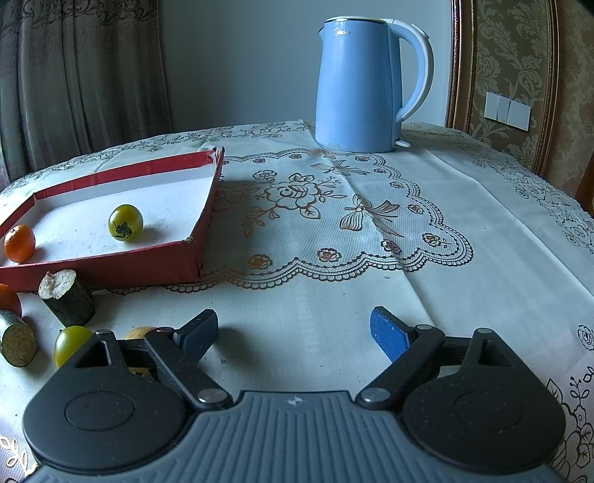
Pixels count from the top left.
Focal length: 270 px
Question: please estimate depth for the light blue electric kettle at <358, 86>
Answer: 0.362 metres.

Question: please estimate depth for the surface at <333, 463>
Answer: 0.038 metres.

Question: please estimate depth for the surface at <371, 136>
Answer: 0.401 metres.

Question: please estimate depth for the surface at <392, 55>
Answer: 0.333 metres.

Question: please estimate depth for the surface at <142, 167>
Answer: 0.300 metres.

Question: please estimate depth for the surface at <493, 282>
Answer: 0.177 metres.

